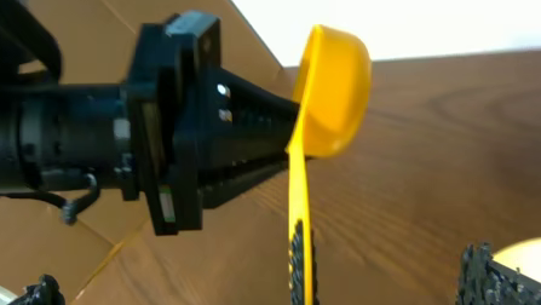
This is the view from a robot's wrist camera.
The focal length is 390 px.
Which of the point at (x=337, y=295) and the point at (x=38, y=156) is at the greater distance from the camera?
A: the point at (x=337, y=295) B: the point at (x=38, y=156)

A

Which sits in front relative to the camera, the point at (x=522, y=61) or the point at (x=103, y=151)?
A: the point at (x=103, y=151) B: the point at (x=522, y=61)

A

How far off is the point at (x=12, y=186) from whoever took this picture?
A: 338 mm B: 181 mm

B

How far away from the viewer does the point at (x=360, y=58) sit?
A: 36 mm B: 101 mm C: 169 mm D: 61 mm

C

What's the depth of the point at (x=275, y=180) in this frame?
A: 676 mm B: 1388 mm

A

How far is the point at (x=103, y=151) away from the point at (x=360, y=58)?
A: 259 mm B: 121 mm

B

